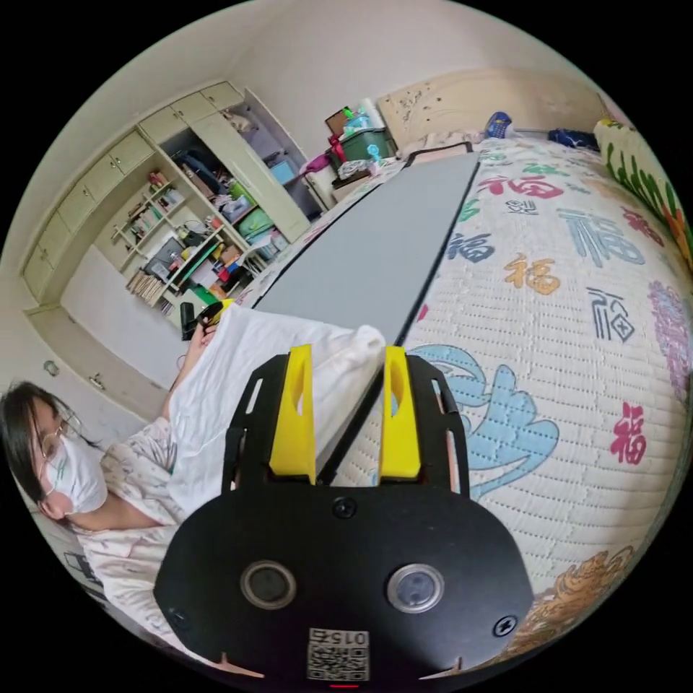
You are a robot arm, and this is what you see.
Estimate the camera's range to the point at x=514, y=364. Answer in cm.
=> About 18.7 cm
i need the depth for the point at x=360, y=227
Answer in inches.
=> About 24.9 in
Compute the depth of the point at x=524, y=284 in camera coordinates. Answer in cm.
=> About 22.3 cm
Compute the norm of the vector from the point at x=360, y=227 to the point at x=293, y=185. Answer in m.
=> About 3.596 m
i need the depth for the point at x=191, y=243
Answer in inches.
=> About 94.2 in
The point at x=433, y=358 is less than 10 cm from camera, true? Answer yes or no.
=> No
